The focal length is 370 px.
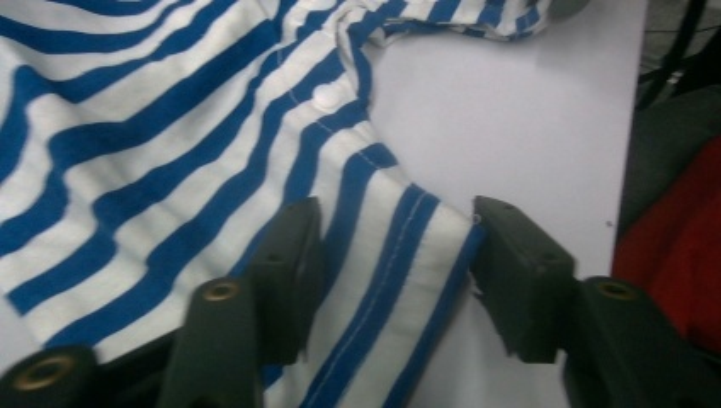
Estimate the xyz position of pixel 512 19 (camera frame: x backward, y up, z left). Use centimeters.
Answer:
(-15.5, 7.8, -6.4)

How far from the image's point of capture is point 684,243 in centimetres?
17.3

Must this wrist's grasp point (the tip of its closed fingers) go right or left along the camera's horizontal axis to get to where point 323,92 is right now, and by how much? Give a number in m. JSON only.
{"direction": "left", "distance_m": 0.022}

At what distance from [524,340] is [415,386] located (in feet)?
0.095

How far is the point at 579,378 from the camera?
0.063 meters

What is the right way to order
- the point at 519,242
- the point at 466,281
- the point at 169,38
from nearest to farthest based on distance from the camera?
the point at 519,242, the point at 466,281, the point at 169,38

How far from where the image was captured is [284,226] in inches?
3.26

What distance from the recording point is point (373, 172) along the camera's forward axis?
96mm

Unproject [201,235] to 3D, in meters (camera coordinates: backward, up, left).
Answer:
(-0.096, -0.008, 0.042)

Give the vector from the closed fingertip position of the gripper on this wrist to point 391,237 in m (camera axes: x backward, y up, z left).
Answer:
(0.022, -0.001, 0.002)

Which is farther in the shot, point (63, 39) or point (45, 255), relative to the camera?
point (63, 39)

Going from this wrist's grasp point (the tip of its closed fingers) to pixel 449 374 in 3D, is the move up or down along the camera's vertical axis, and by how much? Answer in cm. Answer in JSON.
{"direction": "down", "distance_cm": 4.0}

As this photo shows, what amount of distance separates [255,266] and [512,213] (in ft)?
0.194

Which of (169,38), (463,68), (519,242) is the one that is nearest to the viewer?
(519,242)

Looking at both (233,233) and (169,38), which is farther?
(169,38)

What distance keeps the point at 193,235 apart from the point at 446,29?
0.419ft

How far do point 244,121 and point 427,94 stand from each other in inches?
2.76

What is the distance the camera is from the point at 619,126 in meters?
0.146

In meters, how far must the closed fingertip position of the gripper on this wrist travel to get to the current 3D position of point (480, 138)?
0.052

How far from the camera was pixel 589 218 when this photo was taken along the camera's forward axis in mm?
127

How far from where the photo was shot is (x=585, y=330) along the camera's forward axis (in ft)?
0.200

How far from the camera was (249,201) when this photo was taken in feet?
0.329

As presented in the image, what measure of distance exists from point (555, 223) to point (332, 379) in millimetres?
90

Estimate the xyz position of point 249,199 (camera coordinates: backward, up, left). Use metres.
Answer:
(-0.100, 0.001, 0.030)

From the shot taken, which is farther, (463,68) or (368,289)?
(463,68)

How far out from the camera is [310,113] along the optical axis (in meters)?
0.109

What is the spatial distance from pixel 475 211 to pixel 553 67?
10.1 cm
